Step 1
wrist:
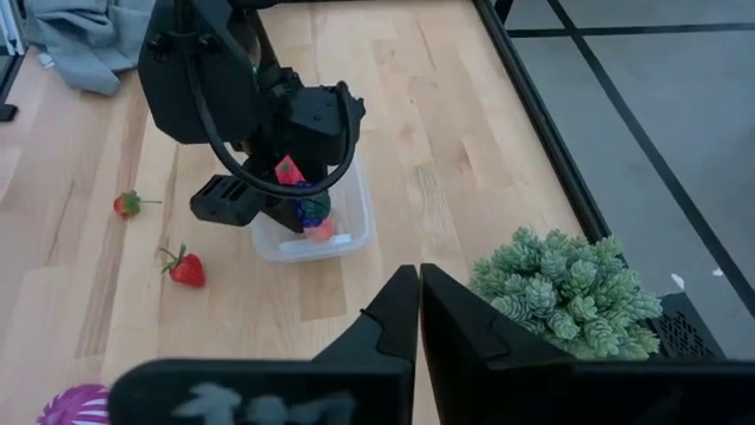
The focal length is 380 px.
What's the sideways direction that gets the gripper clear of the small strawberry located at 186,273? right
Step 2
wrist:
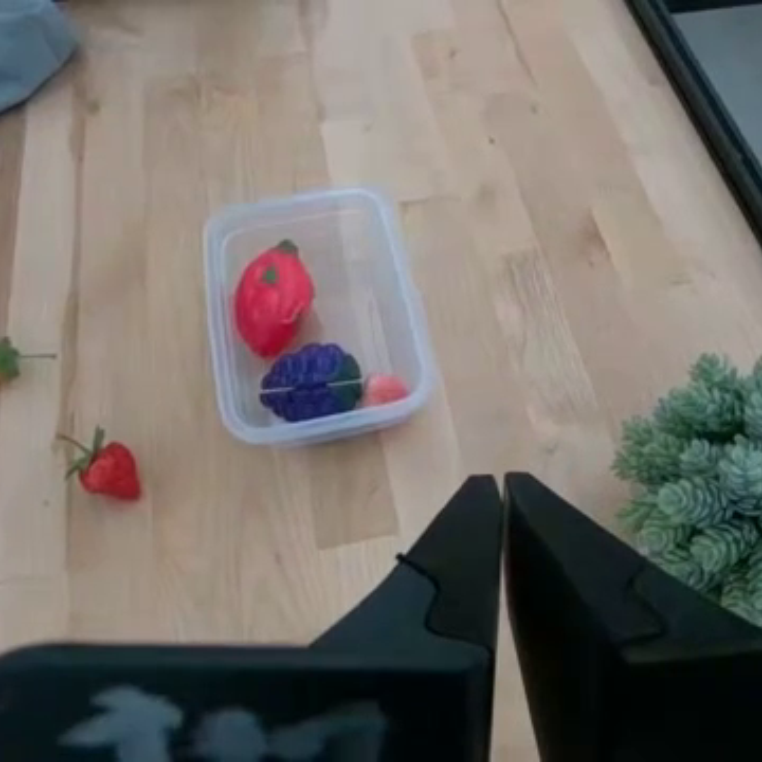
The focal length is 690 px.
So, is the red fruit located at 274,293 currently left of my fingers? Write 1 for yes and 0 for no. 1
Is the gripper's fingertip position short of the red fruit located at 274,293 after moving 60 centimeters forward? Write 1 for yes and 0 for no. 0
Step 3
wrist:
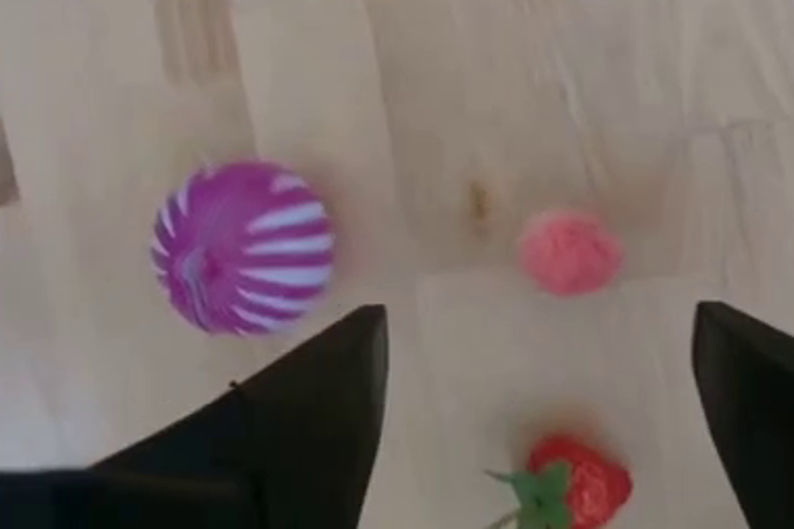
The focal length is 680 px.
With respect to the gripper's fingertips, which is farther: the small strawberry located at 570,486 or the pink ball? small strawberry
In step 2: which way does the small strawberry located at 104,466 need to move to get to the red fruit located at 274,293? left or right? right
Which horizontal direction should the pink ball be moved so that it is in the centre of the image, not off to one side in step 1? right
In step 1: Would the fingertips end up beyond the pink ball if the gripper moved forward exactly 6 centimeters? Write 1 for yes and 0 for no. 0
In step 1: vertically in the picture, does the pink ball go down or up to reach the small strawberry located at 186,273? up
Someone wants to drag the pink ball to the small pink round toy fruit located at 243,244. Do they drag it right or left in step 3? left
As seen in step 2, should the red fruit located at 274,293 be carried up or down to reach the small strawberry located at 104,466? down
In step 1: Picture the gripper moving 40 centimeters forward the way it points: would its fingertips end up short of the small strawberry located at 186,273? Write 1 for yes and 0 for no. 0
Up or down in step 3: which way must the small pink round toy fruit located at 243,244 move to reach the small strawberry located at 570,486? down
